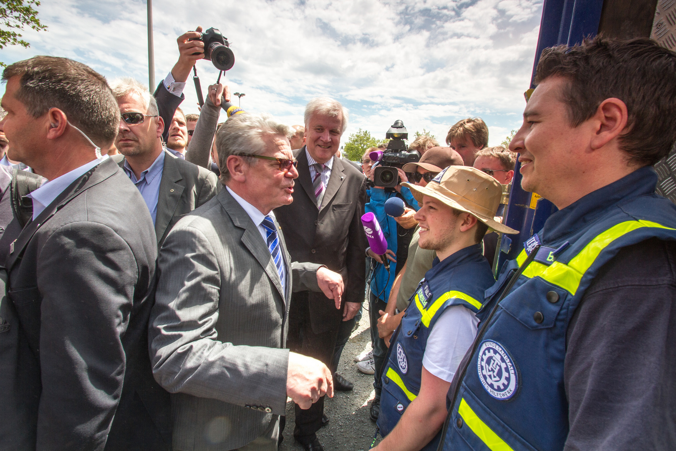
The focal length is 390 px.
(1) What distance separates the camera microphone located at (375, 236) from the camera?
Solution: The camera microphone located at (375, 236) sits about 158.5 centimeters away.
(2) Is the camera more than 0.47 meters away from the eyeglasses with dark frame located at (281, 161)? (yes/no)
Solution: yes
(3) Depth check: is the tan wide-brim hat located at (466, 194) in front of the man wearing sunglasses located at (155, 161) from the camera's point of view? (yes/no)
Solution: yes
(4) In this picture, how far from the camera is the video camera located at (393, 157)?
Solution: It's roughly 190.5 centimeters from the lens.
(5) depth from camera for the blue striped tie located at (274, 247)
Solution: Approximately 119.1 centimeters.
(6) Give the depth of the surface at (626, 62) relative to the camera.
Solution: Its depth is about 69.0 centimeters.
